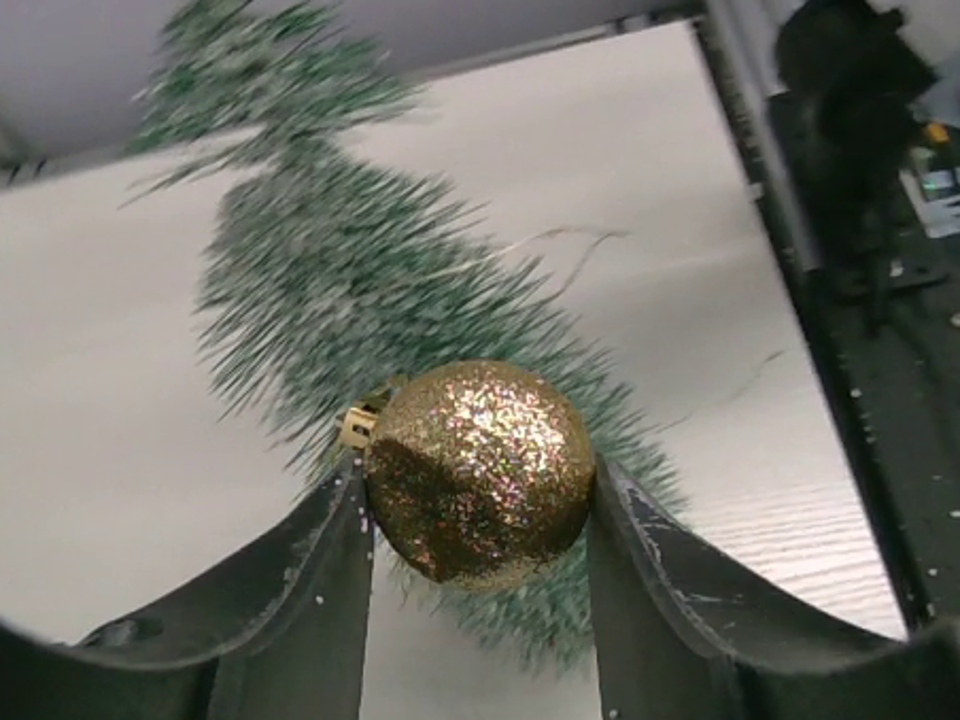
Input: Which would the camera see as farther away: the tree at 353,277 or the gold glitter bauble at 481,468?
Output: The tree.
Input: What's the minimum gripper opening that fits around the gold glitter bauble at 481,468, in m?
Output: 0.036 m.
